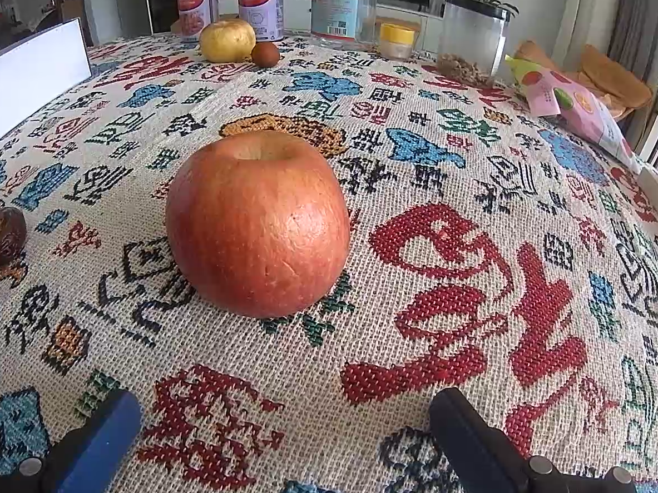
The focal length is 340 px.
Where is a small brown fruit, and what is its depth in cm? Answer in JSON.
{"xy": [266, 54], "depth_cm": 29.7}
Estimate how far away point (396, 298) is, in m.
0.135
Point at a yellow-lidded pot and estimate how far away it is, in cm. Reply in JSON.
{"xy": [398, 39], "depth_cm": 33.0}
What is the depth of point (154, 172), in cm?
19.4
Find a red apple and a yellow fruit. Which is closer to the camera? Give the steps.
Red apple: pixel (258, 228), depth ≈ 9.4 cm
Yellow fruit: pixel (226, 39), depth ≈ 30.0 cm
Depths: 9.4 < 30.0
Closer to the camera: red apple
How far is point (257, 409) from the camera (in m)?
0.111
